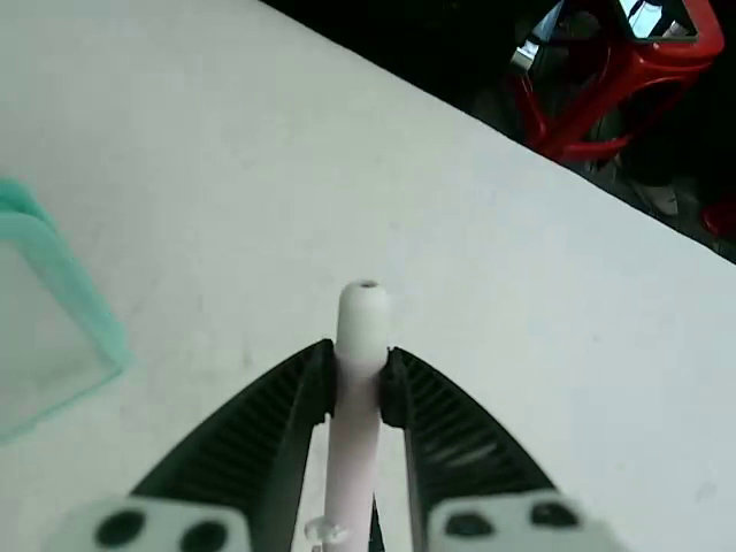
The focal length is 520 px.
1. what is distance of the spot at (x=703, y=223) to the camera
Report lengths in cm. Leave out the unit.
168.4
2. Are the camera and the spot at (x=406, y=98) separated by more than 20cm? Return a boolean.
true
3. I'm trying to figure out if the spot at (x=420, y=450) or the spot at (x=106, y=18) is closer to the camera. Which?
spot at (x=420, y=450)
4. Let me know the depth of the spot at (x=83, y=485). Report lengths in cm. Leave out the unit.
34.0
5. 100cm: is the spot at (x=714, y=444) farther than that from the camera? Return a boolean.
false
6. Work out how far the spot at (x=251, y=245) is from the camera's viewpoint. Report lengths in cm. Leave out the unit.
43.5
